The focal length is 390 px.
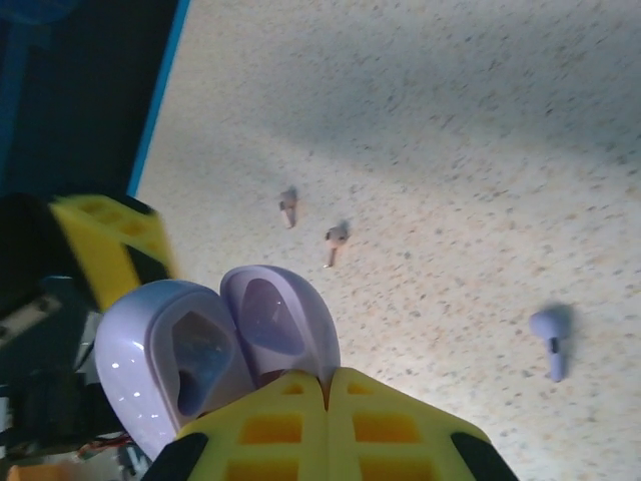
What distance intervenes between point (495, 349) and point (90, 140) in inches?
26.90

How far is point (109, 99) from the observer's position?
2.098 feet

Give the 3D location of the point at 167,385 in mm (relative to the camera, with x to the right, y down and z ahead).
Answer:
(-32, 29, 80)

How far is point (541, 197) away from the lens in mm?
206

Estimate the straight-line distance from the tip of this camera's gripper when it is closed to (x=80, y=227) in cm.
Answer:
12.6

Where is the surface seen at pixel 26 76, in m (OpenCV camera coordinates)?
(-0.430, -0.244, 0.565)

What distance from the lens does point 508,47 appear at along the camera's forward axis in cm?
22.9

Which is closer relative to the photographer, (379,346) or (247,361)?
(247,361)

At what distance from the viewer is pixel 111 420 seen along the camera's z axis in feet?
1.48

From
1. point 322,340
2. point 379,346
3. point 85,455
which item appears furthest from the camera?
point 85,455

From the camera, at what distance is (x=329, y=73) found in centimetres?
34.0

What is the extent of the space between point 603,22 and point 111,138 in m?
0.69

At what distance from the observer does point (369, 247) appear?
0.28 m

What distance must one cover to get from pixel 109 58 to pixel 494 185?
25.35 inches

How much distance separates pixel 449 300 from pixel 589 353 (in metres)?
0.07

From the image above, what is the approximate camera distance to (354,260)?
293 millimetres

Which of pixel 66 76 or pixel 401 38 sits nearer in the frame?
pixel 401 38

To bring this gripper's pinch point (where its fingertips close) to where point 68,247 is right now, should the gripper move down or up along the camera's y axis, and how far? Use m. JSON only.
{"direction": "up", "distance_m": 0.034}

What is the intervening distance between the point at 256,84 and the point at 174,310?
0.39 metres

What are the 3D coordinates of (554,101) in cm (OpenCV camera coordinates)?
(12.4, -7.6, 20.7)

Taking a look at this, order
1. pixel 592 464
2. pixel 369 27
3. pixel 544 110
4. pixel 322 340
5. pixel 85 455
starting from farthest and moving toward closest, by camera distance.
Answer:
pixel 85 455 > pixel 369 27 > pixel 544 110 > pixel 592 464 > pixel 322 340

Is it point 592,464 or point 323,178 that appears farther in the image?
point 323,178

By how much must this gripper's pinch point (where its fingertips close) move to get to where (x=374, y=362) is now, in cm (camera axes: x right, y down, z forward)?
(3.4, 4.6, 17.5)

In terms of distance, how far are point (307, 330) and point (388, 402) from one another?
0.073 feet

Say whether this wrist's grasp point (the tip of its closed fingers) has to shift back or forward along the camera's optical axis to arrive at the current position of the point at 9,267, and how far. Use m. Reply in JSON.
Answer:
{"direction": "forward", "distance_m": 0.072}

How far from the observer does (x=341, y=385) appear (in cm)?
8.0

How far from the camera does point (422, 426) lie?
66 mm
